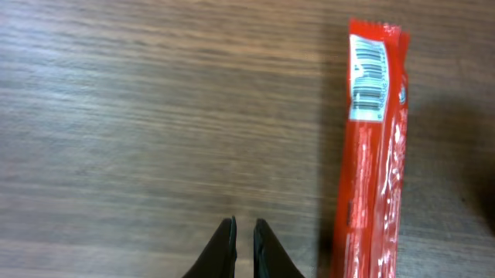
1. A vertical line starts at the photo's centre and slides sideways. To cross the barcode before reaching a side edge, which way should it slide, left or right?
right
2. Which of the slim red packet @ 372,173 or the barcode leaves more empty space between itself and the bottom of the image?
the barcode
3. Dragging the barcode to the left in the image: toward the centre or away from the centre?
toward the centre
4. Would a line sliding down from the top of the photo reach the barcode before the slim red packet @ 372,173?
yes
